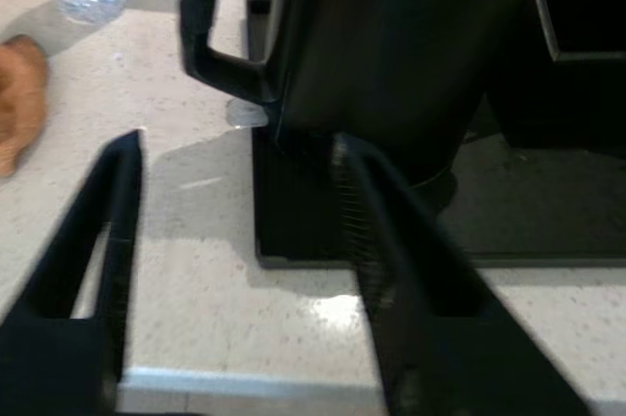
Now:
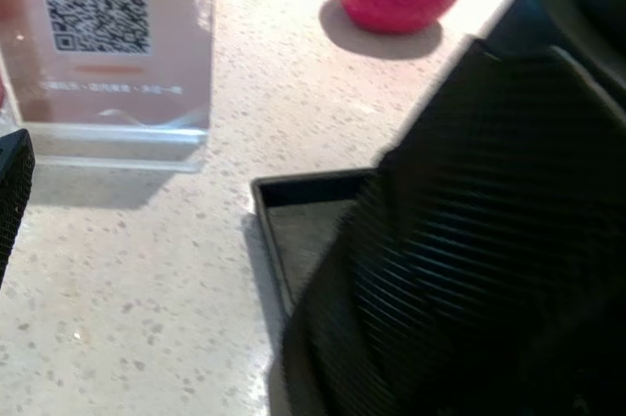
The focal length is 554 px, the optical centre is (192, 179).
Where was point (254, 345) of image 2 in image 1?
hidden
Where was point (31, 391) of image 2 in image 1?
[121, 83]
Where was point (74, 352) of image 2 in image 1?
[143, 70]
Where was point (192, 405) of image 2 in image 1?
[196, 93]
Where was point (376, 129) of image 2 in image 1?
out of view
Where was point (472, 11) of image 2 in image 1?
out of view
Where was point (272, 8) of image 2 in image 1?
out of view
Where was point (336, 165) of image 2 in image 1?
out of view
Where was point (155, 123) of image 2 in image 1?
out of view
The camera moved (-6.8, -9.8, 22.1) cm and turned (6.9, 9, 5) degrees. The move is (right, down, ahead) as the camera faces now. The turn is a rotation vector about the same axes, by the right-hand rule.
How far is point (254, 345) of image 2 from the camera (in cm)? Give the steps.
Match in image 1: hidden, so can't triangulate
Depth ≈ 22.3 cm
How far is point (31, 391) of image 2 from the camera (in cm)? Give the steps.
Match in image 1: (121, 83)
Lens distortion: small
Corrected for the turn = (121, 83) rotated by (-6.9, -9, -5) degrees = (26, 159)
Shift in y = 159 - 391 = -232 px
Pixels from centre = 159 - 179 = -20 px
Depth = (focal length · move down - pixels from centre · move ahead) / shift = (554 · (-9.8) - (-20) · 22.1) / (-232) = (-5429.2 - (-442)) / (-232) = -4987.2 / (-232) = 21.5 cm
